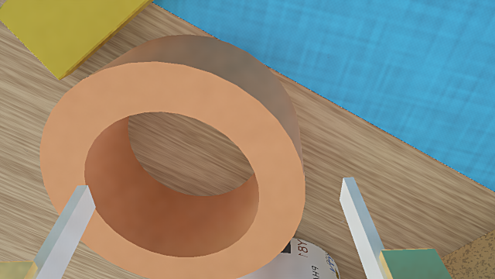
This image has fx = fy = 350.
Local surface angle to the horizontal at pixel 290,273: 90 deg
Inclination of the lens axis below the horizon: 62 deg
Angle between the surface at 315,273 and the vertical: 0 deg
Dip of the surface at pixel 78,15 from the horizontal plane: 0 deg
